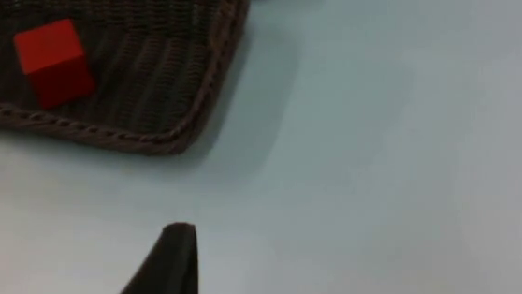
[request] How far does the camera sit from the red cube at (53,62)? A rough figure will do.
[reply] It's about 19 in away.
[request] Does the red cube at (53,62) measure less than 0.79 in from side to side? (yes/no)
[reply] no
